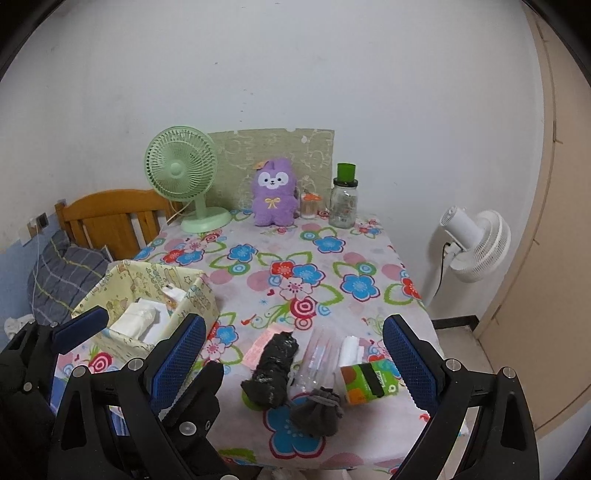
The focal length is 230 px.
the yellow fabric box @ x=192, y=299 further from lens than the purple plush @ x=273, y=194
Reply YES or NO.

NO

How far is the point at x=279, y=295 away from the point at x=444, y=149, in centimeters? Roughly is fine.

~76 cm

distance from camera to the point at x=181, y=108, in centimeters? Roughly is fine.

~60 cm

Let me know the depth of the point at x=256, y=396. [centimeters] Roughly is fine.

~23 cm

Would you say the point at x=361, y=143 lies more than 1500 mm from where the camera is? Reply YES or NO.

NO

